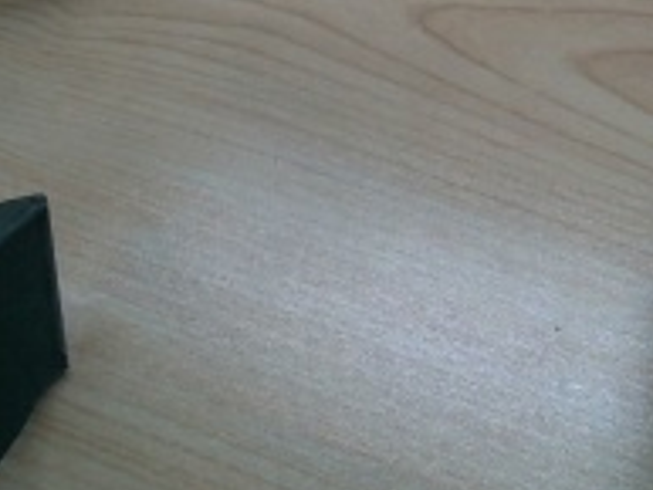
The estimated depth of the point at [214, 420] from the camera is 10 cm.
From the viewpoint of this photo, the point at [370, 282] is 11 cm away.
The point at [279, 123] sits 12 cm from the camera.
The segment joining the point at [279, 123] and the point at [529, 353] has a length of 5 cm.
